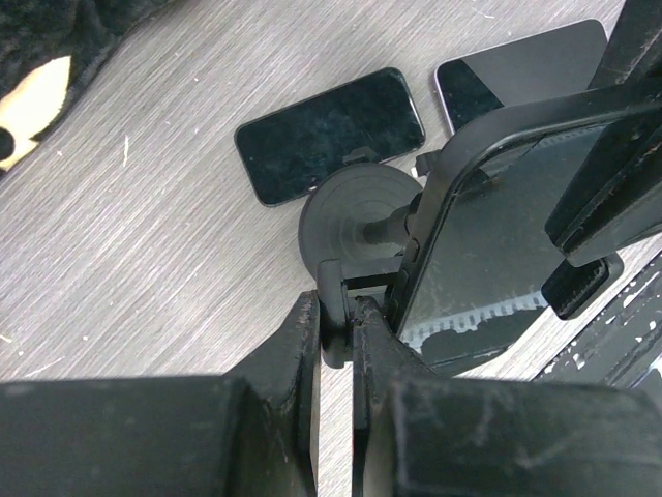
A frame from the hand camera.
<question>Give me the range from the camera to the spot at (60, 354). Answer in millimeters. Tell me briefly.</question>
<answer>The depth of the spot at (60, 354) is 377 millimeters.</answer>
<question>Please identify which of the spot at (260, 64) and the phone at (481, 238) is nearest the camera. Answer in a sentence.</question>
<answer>Looking at the spot at (260, 64) and the phone at (481, 238), what sits nearer the lens is the phone at (481, 238).</answer>
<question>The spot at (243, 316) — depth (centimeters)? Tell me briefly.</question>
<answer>The spot at (243, 316) sits 37.3 centimeters from the camera.</answer>
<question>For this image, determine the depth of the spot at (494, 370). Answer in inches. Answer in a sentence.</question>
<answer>In camera coordinates, the spot at (494, 370) has a depth of 14.5 inches.</answer>
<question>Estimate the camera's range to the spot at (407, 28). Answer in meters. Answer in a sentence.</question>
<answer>The distance between the lens and the spot at (407, 28) is 0.371 meters.</answer>
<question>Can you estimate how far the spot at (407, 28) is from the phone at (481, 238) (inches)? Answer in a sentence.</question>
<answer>The distance from the phone at (481, 238) to the spot at (407, 28) is 12.5 inches.</answer>
